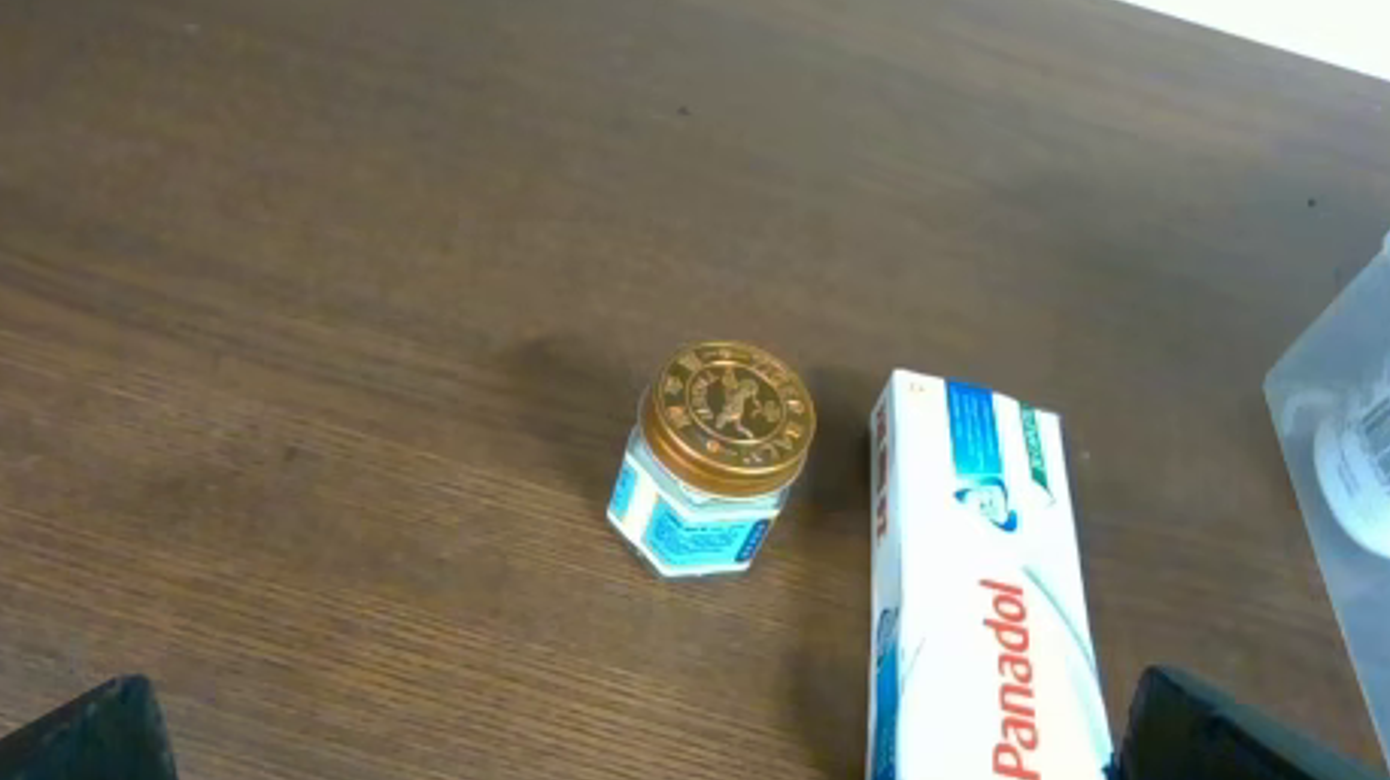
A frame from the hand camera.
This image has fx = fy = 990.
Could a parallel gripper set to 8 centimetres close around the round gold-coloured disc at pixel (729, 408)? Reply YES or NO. YES
